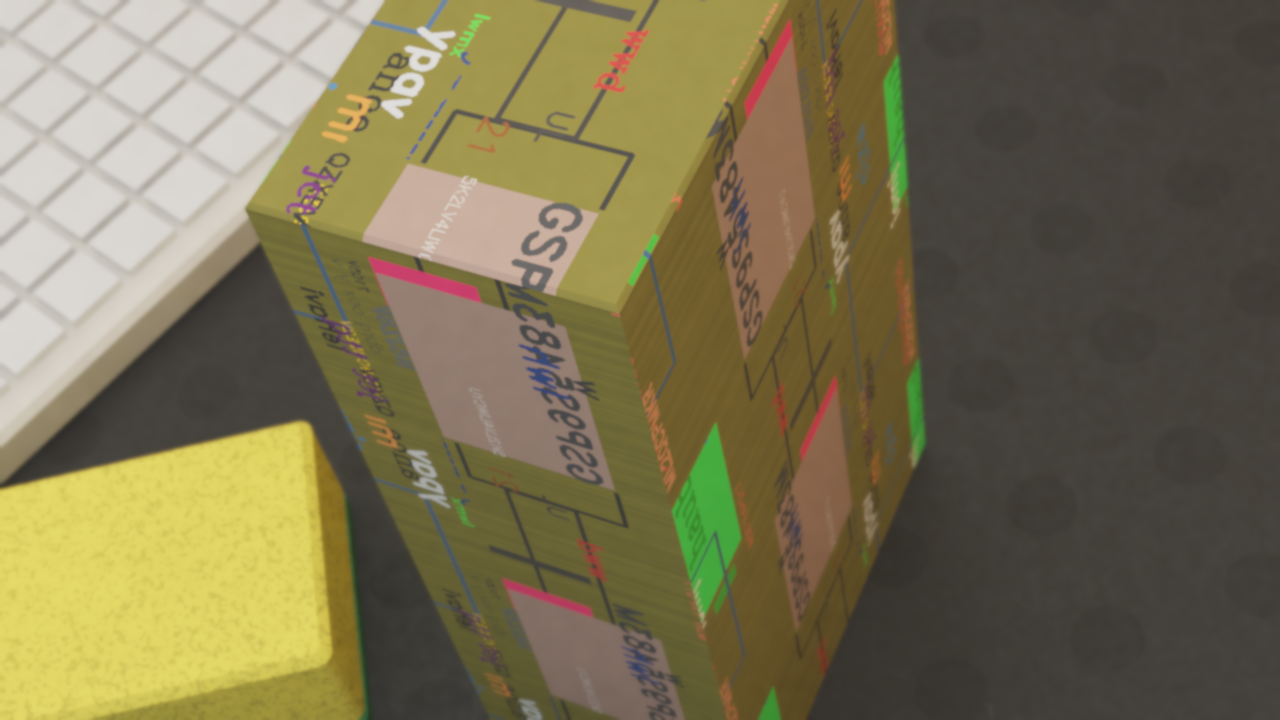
**In this picture, how far from the camera is the spot at (751, 70)? [m] Roughly is fine. Reply in plain English.**
Its depth is about 0.30 metres.

**What's the depth to the spot at (303, 597)? [m] Roughly is fine. Reply in plain English.**
The depth is 0.43 metres.

**What is the distance between the spot at (371, 448) and the spot at (107, 81), measured point to point? [m] Roughly is fine. Reply in plain English.**
approx 0.25 metres

**Could you figure out which of the spot at (812, 615) and the spot at (371, 448) is farther away? Reply in plain English.**
The spot at (812, 615) is farther.

**Which is more close to camera, the spot at (72, 559) or the spot at (107, 81)? Reply in plain English.**
The spot at (72, 559) is nearer the lens.

**Looking at this photo, what's the depth of the spot at (755, 270)? [m] Roughly is fine. Reply in plain English.**
Maybe 0.33 metres.

